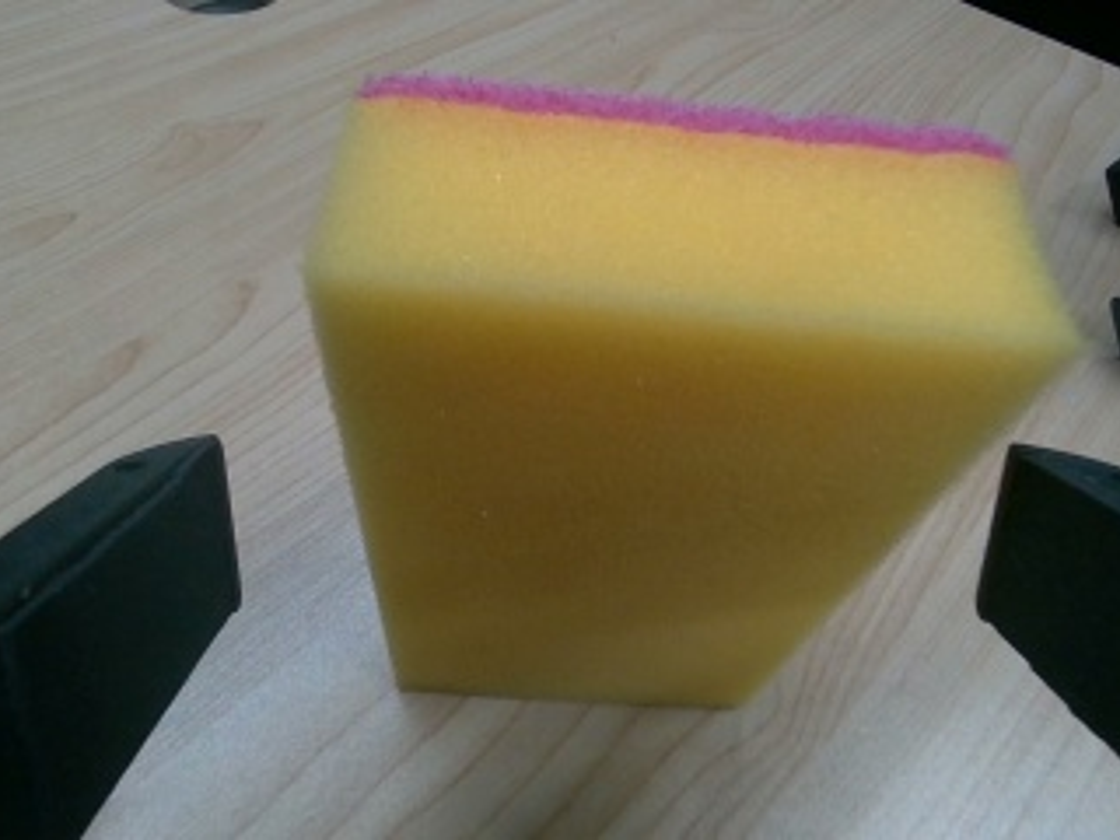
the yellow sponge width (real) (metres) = 0.066
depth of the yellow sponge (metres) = 0.073
